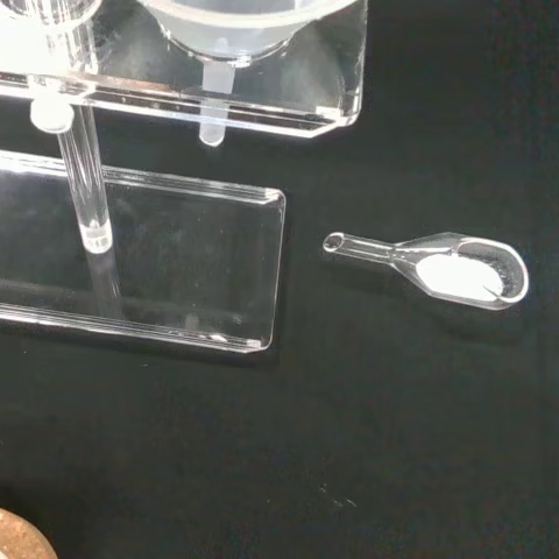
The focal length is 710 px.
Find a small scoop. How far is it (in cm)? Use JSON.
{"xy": [459, 268], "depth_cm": 37.7}
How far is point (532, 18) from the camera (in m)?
0.463
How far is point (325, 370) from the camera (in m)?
0.364
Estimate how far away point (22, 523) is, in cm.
30.6
